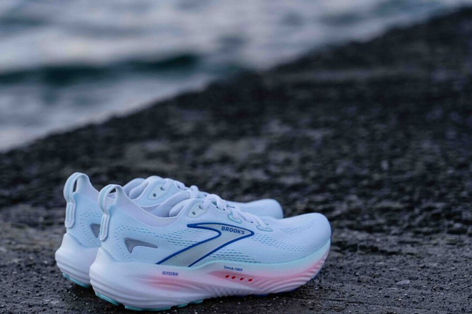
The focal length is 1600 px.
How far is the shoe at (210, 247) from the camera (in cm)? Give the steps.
Opposite edges: (99, 234), (327, 255)
True size parallel to the image plane: about 24.6 cm
Apparent size = sqrt((327 - 99)^2 + (255 - 234)^2) = 229 px
Distance from the camera = focal length * true size / apparent size = 1600 * 24.6 / 229 = 171.9 cm
